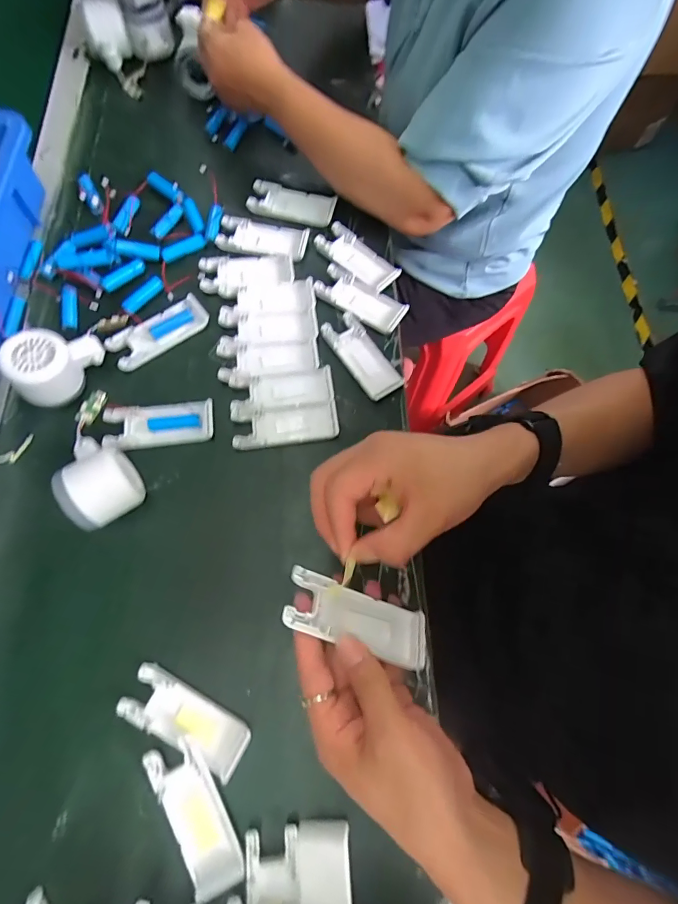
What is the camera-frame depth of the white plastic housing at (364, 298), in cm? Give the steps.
Edges: (317, 280), (398, 325)
Actual size parallel to the image plane ≈ 10.5 cm
Apparent size = sqrt((398 - 317)^2 + (325 - 280)^2) = 93 px
Focal length ≈ 420 px
Depth = focal length * actual size / apparent size = 420 * 10.5 / 93 = 47.4 cm
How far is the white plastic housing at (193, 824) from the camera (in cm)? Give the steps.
Edges: (153, 751), (211, 901)
Actual size parallel to the image plane ≈ 12.1 cm
Apparent size = sqrt((211 - 153)^2 + (901 - 751)^2) = 161 px
Depth = focal length * actual size / apparent size = 420 * 12.1 / 161 = 31.6 cm
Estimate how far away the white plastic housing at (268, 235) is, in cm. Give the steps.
Edges: (221, 231), (306, 248)
Actual size parallel to the image plane ≈ 10.3 cm
Apparent size = sqrt((306 - 221)^2 + (248 - 231)^2) = 87 px
Depth = focal length * actual size / apparent size = 420 * 10.3 / 87 = 49.7 cm
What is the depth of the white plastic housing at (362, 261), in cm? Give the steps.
Edges: (318, 234), (387, 287)
Actual size parallel to the image plane ≈ 10.1 cm
Apparent size = sqrt((387 - 318)^2 + (287 - 234)^2) = 87 px
Depth = focal length * actual size / apparent size = 420 * 10.1 / 87 = 48.8 cm
